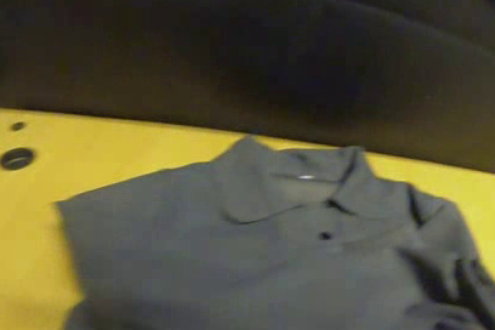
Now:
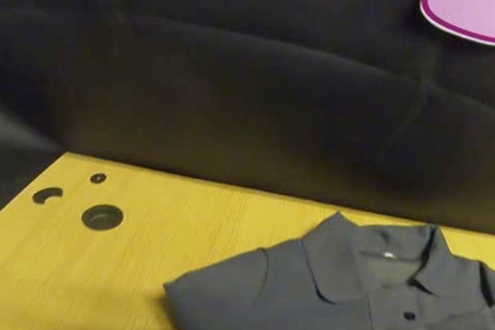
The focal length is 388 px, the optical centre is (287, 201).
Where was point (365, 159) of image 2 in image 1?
[269, 80]
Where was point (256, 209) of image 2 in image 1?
[169, 141]
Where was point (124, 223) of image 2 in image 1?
[36, 162]
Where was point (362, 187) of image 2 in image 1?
[278, 115]
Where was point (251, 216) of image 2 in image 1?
[163, 147]
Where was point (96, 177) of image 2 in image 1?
[15, 126]
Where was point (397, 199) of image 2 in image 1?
[317, 125]
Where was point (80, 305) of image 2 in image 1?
out of view
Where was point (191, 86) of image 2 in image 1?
[90, 22]
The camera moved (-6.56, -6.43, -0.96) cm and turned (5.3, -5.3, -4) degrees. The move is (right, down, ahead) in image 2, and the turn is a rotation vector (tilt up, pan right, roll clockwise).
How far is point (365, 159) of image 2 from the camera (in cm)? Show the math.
Same point in image 1: (269, 80)
Lens distortion: too large to triangulate
Depth by eye ≈ 47.1 cm
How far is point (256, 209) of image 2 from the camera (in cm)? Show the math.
Same point in image 1: (169, 141)
Lens distortion: too large to triangulate
Depth by eye ≈ 52.5 cm
